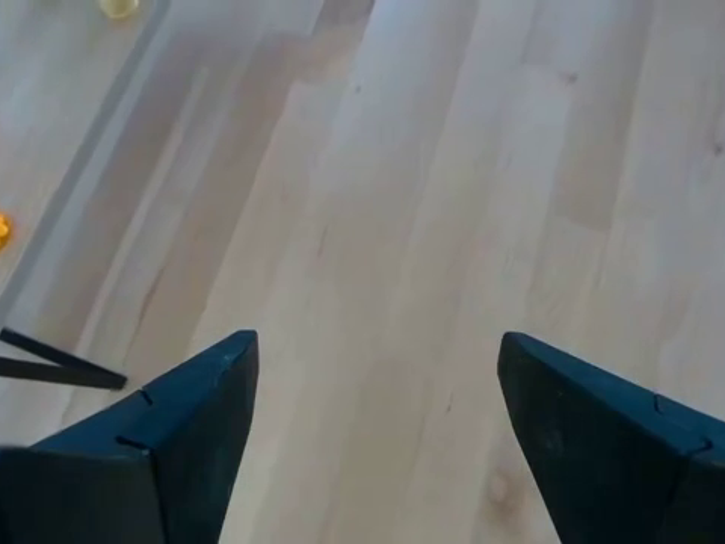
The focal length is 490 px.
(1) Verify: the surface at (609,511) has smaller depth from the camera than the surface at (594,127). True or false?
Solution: true
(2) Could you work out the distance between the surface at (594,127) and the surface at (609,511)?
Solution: approx. 40 cm
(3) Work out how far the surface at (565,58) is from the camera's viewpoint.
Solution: approx. 43 cm
